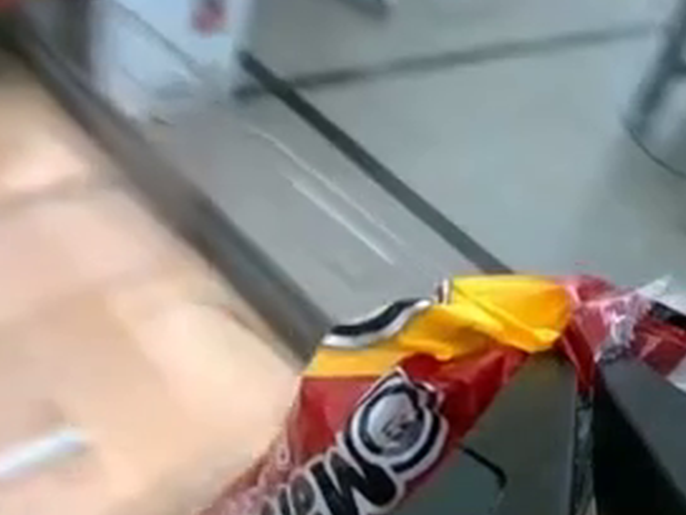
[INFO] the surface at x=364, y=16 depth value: 303.6 centimeters
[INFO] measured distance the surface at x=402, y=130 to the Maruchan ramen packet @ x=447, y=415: 237.2 centimeters
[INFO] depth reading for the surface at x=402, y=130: 243.7 centimeters
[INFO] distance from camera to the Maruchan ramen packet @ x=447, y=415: 10.6 centimeters
